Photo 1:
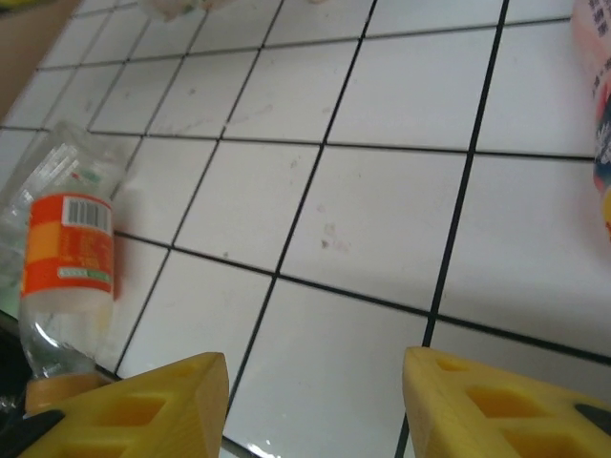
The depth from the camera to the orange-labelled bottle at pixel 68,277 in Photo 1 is 0.26 m.
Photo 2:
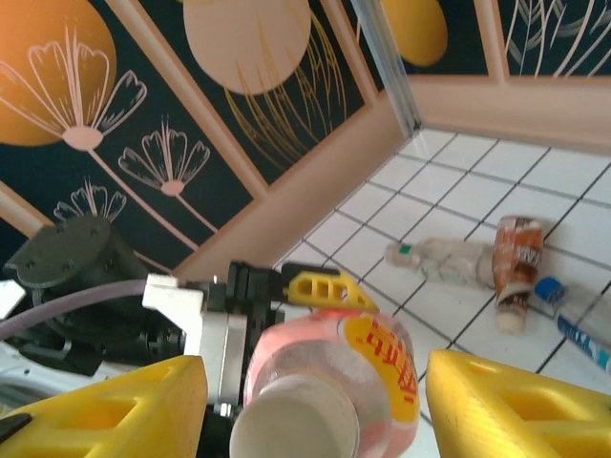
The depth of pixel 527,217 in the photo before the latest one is 0.20 m.
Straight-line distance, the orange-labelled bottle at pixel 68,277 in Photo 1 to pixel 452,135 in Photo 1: 0.27 m.
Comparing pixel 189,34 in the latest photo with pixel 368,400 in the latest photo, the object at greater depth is pixel 189,34 in the latest photo.
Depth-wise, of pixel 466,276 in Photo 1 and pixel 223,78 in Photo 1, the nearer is pixel 466,276 in Photo 1.
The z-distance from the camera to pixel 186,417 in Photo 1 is 0.07 m.
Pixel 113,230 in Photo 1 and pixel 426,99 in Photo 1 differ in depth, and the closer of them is pixel 426,99 in Photo 1.
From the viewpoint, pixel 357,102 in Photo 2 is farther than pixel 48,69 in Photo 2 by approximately 0.31 m.
